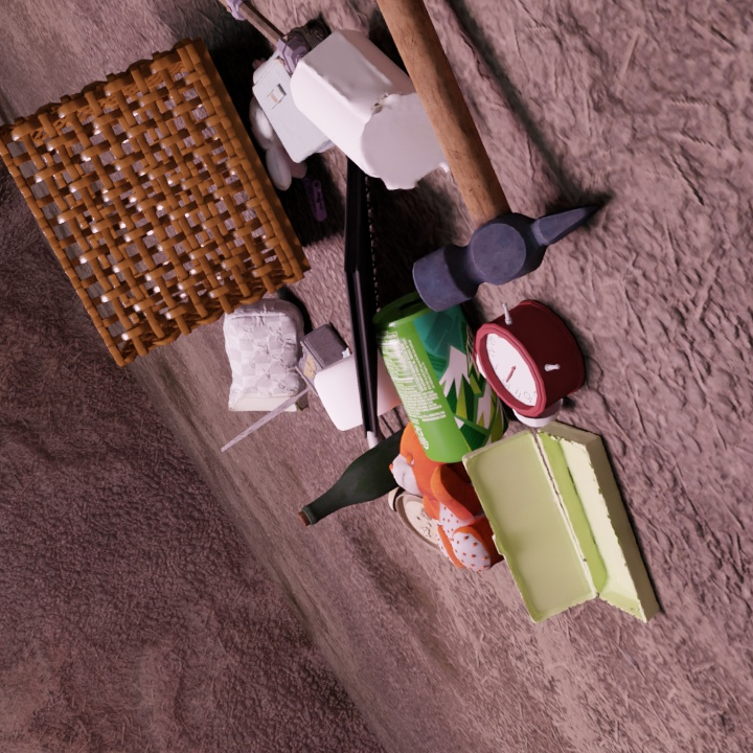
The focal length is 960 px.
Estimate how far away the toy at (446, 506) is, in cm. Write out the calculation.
Endpoints: (400, 441), (502, 560)
True span ≈ 16.0 cm
Span in the image = √((502 − 400)² + (560 − 441)²) = 157 px
Depth = focal length × true span ÷ span in the image = 960 × 16.0 ÷ 157 = 97.8 cm
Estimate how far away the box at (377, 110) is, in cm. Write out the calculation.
Endpoints: (317, 44), (447, 169)
True span ≈ 13.5 cm
Span in the image = √((447 − 317)² + (169 − 44)²) = 180 px
Depth = focal length × true span ÷ span in the image = 960 × 13.5 ÷ 180 = 72.0 cm
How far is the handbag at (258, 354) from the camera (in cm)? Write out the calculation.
Endpoints: (263, 298), (262, 411)
True span ≈ 15.4 cm
Span in the image = √((263 − 262)² + (411 − 298)²) = 113 px
Depth = focal length × true span ÷ span in the image = 960 × 15.4 ÷ 113 = 130.8 cm
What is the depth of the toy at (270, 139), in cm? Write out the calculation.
Endpoints: (250, 101), (305, 176)
True span ≈ 9.3 cm
Span in the image = √((305 − 250)² + (176 − 101)²) = 93 px
Depth = focal length × true span ÷ span in the image = 960 × 9.3 ÷ 93 = 96.0 cm
